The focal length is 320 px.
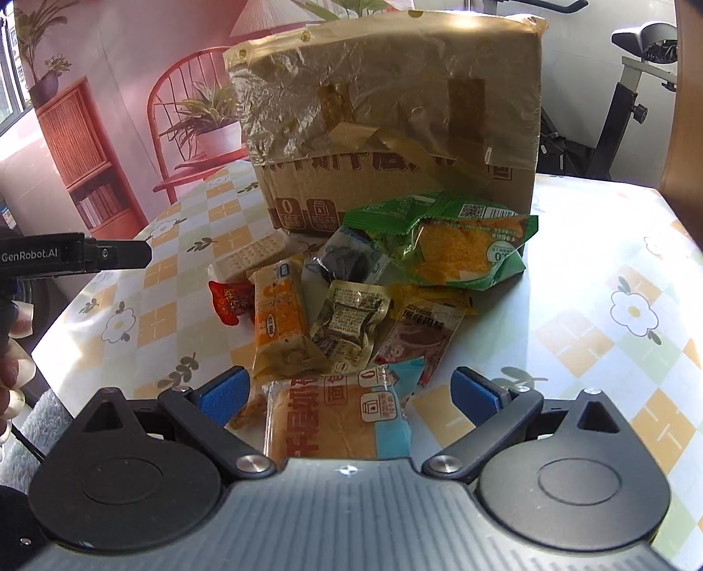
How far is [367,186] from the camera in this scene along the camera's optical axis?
303mm

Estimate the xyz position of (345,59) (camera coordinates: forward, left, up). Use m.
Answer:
(0.218, 0.003, 0.185)

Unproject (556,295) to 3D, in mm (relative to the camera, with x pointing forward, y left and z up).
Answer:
(251, -184, -6)

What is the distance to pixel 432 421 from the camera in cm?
19.8

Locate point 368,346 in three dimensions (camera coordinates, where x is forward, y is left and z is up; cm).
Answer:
(24.9, -1.5, -4.3)

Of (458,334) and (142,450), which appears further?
(458,334)

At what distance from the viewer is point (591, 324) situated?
0.219 meters

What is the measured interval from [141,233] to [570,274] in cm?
66.3

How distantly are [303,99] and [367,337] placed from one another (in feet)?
0.710

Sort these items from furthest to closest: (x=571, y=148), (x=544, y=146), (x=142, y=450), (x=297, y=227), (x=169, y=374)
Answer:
1. (x=571, y=148)
2. (x=544, y=146)
3. (x=297, y=227)
4. (x=169, y=374)
5. (x=142, y=450)

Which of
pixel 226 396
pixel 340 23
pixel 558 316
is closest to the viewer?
pixel 226 396

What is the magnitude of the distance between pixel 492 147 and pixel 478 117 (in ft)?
0.089

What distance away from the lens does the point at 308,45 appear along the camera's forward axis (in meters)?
0.215

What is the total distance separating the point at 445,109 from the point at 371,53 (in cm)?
7.3

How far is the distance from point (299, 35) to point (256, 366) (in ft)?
0.889

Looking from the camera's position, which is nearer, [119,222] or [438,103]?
[438,103]

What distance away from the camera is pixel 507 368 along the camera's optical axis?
214 mm

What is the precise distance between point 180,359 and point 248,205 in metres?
0.292

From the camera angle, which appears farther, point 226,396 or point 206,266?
point 206,266

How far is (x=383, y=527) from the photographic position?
4.1 centimetres

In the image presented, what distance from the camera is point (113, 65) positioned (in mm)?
563

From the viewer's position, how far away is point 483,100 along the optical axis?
0.662 feet

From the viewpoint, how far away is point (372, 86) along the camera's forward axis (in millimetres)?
230
